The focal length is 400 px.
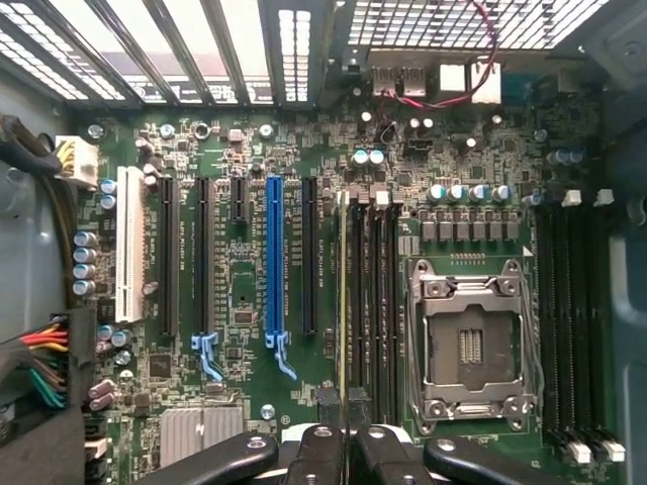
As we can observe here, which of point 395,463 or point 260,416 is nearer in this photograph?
point 395,463

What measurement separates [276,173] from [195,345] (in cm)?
10.9

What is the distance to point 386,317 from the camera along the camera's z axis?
23.6 centimetres

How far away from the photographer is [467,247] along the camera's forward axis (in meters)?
0.24

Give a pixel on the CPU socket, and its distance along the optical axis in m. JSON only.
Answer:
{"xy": [471, 345], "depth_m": 0.238}

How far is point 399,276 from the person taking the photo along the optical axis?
0.783 ft

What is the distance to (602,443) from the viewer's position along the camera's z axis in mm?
230

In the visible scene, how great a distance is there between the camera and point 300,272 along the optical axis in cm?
23.7

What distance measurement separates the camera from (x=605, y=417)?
238 millimetres

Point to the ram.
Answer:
(343,294)

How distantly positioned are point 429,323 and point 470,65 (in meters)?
0.15

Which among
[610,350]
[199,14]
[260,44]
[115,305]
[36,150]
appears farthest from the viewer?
[610,350]

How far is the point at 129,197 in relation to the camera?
0.717 ft

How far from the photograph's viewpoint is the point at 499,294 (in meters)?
0.24

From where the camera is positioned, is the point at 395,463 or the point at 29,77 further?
the point at 29,77

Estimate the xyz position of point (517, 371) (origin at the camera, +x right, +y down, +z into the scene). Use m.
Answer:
(0.117, 0.075, 0.238)

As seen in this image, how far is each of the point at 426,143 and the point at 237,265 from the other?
132mm

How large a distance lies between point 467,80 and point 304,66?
9.5cm

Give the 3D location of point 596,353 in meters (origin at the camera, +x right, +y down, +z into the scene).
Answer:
(0.167, 0.065, 0.240)
